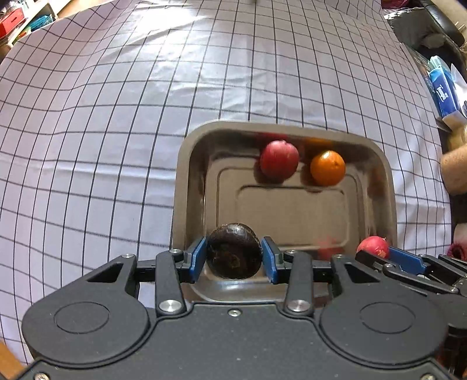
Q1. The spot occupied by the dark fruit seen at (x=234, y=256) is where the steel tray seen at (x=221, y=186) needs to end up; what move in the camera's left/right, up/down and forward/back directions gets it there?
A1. Right by 1.5 cm; down by 4.9 cm; back by 9.0 cm

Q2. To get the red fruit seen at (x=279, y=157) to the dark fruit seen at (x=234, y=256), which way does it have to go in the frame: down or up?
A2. Down

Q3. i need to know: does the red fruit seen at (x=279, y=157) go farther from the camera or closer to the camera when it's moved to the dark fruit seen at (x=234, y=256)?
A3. Closer

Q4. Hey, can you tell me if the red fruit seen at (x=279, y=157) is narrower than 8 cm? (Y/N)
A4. Y

